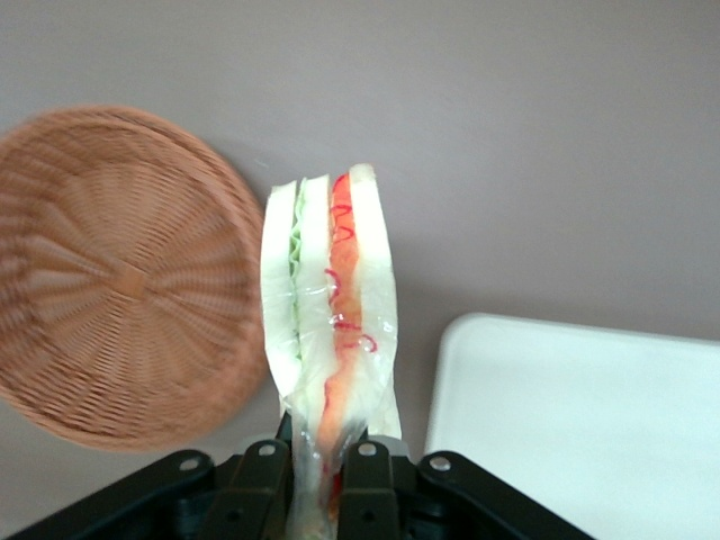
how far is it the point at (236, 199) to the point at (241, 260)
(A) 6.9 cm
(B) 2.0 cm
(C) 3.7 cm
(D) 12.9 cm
(A) 6.9 cm
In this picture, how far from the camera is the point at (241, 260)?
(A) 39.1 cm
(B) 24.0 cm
(A) 39.1 cm
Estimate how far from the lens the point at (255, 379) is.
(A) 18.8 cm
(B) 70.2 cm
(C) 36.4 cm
(C) 36.4 cm
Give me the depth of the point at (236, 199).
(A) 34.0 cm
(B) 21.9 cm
(A) 34.0 cm
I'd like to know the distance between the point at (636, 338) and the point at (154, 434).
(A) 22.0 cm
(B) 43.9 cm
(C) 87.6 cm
(B) 43.9 cm
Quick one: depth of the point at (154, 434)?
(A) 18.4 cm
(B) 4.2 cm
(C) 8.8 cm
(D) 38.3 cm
(D) 38.3 cm
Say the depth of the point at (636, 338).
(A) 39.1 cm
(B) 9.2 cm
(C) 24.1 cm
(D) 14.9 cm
(A) 39.1 cm
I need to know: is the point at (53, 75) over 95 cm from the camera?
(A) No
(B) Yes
(A) No
